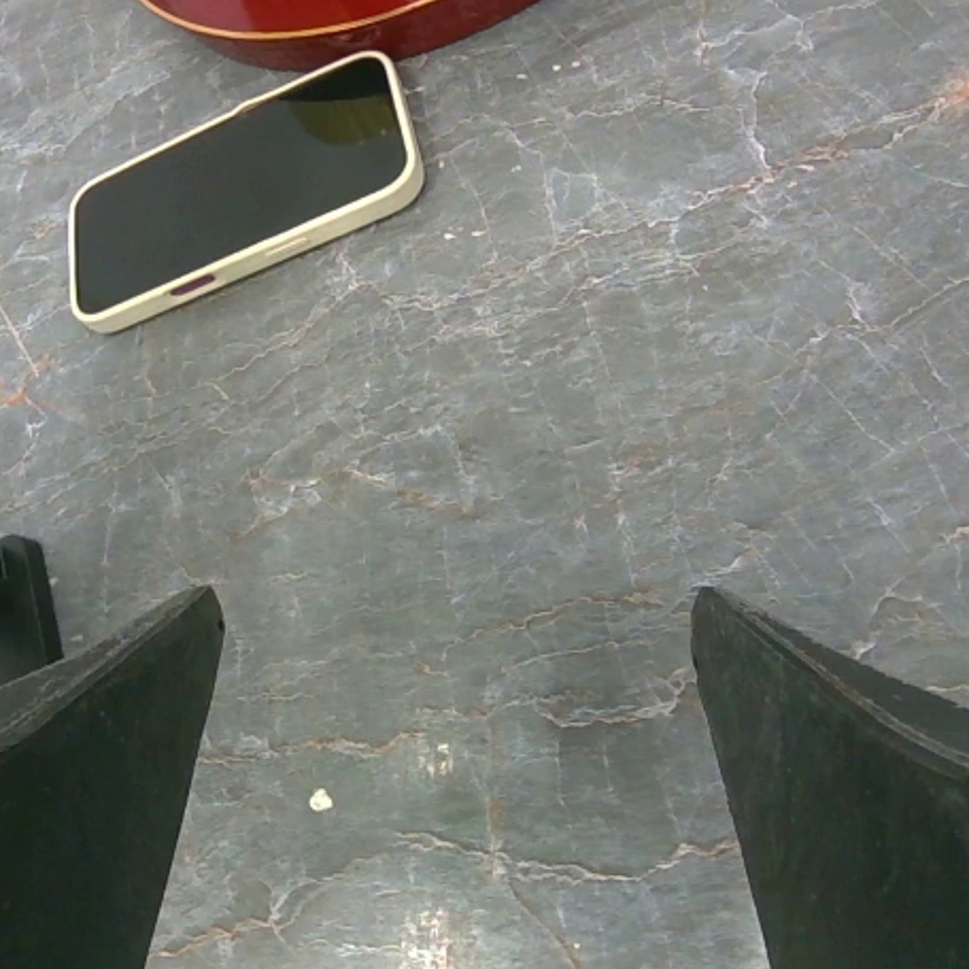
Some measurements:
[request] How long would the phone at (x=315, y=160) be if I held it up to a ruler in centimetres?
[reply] about 15.0 centimeters
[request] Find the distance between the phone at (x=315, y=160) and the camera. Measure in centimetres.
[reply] about 31.4 centimeters
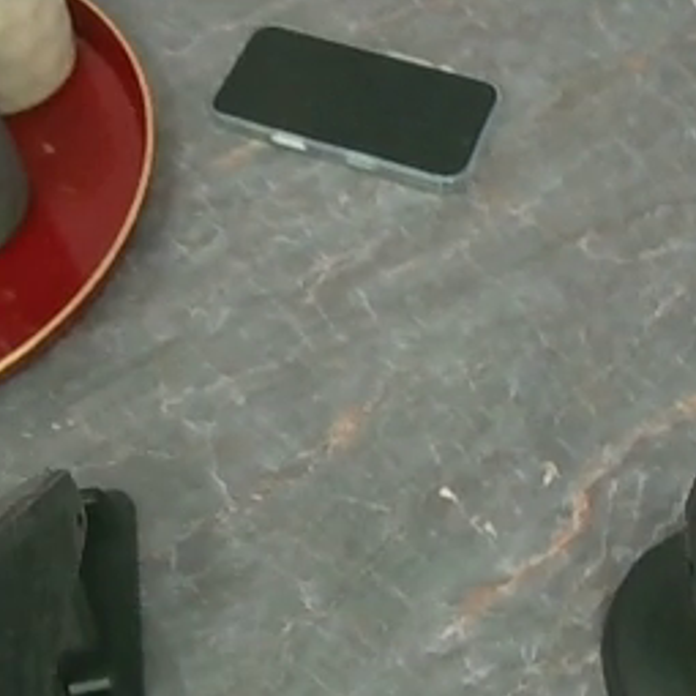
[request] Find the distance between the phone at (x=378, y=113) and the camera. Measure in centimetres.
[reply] about 57.4 centimeters
